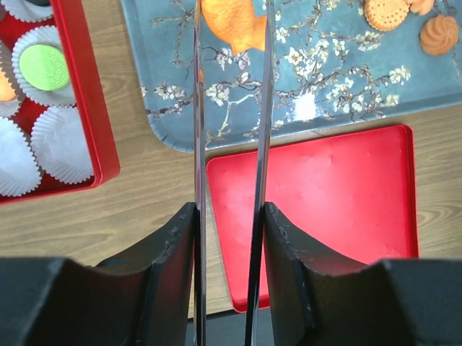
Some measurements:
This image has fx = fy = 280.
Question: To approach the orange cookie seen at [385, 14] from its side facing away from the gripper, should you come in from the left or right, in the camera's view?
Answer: Right.

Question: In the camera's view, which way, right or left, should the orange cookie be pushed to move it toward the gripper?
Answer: Left.

